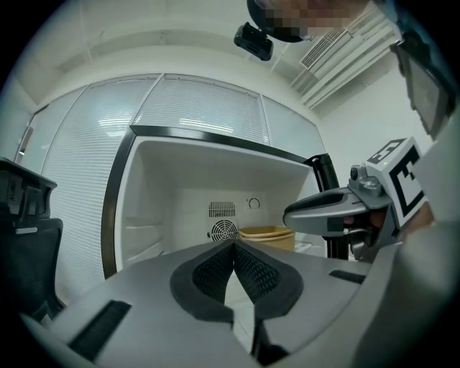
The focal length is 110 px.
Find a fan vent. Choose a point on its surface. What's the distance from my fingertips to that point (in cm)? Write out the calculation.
Where the fingertips would meet: at (238, 235), depth ≈ 11.0 cm
Fan vent: at (224, 229), depth ≈ 32.6 cm
Forward = object depth - fingertip depth = 32.6 - 11.0 = 21.6 cm
Right of the fingertips ≈ -2.7 cm
Down from the fingertips ≈ 8.5 cm
Straight-line distance = √(forward² + right² + down²) = √(21.6² + (-2.7)² + 8.5²) = 23.4 cm
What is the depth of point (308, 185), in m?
0.252
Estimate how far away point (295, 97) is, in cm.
137.0
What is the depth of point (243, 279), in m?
0.082
